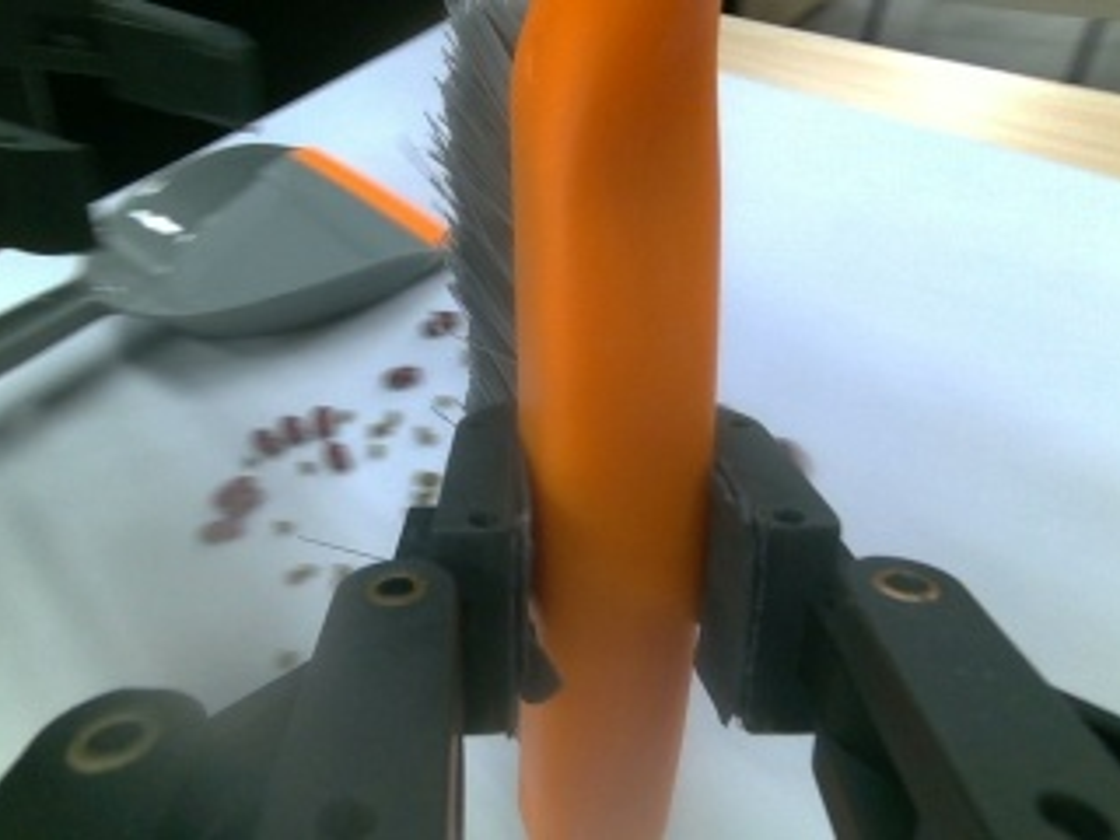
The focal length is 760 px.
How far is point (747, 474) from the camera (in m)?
0.084
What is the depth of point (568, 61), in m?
0.072
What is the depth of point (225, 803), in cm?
5.6
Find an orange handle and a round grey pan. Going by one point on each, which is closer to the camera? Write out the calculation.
Orange handle: pixel (614, 61), depth: about 7.1 cm
Round grey pan: pixel (243, 250), depth: about 40.1 cm
Comparison: 7.1 < 40.1
Closer to the camera: orange handle
